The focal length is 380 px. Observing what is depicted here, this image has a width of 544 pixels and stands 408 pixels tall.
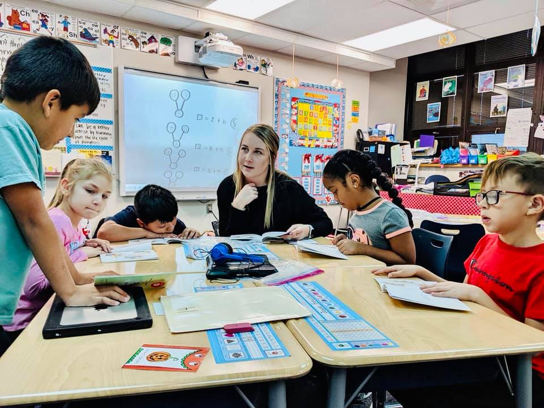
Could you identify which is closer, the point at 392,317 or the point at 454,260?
the point at 392,317

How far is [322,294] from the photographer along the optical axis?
104cm

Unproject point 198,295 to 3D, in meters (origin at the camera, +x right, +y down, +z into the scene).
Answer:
(-0.19, 0.24, 0.97)

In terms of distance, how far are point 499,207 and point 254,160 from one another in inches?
47.6

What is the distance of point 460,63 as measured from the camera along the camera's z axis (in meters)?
5.07

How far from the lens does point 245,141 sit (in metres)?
2.05

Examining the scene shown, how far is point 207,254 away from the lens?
149 cm

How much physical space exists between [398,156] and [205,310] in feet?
14.9

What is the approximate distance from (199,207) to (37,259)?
3.10 metres

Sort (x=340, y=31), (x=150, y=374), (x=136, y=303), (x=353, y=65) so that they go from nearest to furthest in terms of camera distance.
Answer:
(x=150, y=374), (x=136, y=303), (x=340, y=31), (x=353, y=65)

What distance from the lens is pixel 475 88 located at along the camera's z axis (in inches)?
195

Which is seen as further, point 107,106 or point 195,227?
point 195,227

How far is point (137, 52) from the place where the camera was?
3.43m

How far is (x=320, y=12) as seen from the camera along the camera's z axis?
11.1ft

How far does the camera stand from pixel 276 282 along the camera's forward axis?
1138mm

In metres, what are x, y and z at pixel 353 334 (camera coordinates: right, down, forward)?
(0.17, 0.27, 0.78)

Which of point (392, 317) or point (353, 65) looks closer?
point (392, 317)

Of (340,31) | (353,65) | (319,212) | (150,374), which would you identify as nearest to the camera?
(150,374)

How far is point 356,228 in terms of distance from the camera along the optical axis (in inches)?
72.7

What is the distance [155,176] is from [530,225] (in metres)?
3.13

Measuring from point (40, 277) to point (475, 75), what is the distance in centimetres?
542

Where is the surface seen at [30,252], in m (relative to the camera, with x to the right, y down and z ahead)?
(-0.55, 0.11, 0.85)

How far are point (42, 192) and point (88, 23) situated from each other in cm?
299
